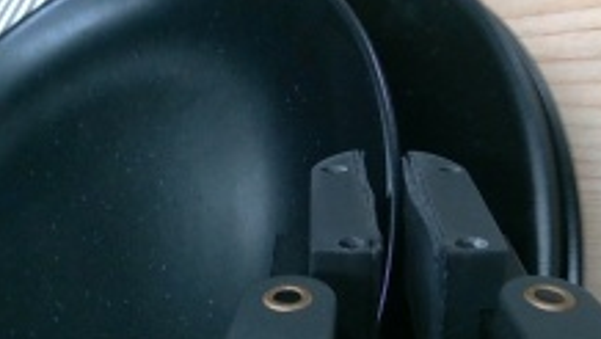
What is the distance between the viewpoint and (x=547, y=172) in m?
0.096

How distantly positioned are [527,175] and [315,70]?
0.071 m

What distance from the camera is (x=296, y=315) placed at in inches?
2.59

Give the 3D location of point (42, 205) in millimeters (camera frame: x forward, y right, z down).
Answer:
(205, -86, 12)

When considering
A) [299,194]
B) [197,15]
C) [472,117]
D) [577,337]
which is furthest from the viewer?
[197,15]

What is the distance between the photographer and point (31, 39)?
0.218 meters

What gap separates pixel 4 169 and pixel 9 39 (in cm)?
4.6

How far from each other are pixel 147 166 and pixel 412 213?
0.122 m

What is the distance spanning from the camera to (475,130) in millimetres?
104

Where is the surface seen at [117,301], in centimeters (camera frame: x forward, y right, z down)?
(17.3, -5.2, 3.7)

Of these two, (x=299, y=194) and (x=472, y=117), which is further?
(x=299, y=194)

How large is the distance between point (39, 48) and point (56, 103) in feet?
0.067

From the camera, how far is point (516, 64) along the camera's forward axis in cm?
10.2

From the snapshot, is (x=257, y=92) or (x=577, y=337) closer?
(x=577, y=337)

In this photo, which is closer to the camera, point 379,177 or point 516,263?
point 516,263

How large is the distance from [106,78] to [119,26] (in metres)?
0.019

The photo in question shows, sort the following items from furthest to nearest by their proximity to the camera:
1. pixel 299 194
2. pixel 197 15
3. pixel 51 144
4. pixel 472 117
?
pixel 51 144
pixel 197 15
pixel 299 194
pixel 472 117

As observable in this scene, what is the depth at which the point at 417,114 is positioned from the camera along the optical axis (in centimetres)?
12.1

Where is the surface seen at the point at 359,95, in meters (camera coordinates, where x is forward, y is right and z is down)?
(0.126, 0.013, -0.016)

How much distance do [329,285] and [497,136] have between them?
42 millimetres

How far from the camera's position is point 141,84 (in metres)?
0.205

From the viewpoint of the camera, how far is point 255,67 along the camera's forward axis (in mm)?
175

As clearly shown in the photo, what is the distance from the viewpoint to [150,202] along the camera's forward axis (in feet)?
0.606
